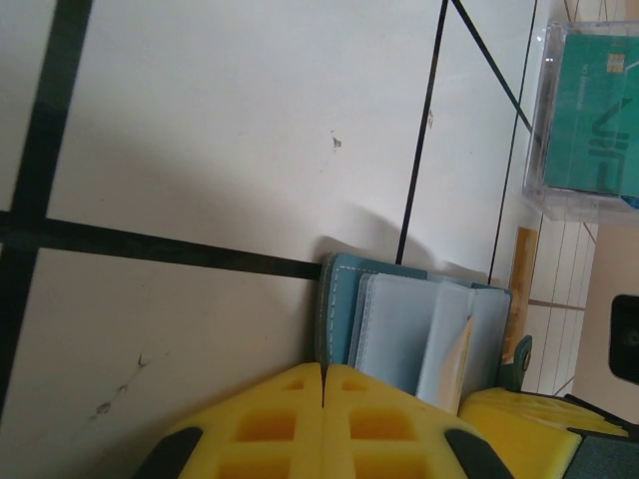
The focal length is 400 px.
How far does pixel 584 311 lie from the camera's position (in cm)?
57.6

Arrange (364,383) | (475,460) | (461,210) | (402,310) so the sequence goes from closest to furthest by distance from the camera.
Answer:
(475,460) < (364,383) < (402,310) < (461,210)

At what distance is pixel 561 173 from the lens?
0.21 meters

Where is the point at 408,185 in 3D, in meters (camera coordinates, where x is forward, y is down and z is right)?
(0.126, -0.018, 0.029)

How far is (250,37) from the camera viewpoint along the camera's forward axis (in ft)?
0.24

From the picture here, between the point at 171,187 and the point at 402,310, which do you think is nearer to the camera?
the point at 171,187

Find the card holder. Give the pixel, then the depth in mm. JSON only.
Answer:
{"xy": [400, 325], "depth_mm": 113}

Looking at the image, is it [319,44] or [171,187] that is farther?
[319,44]

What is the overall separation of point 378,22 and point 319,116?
3.6 centimetres

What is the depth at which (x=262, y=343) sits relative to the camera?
3.35 inches

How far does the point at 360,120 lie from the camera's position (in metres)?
0.10

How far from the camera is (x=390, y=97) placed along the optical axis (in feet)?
0.37

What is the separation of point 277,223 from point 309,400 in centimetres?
3.6

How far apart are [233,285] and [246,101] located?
0.116ft

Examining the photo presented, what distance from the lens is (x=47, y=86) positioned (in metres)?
0.05

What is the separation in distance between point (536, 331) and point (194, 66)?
13.24 inches

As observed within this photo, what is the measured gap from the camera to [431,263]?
146 millimetres

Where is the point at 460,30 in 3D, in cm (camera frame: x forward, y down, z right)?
(14.2, -7.7, 5.2)
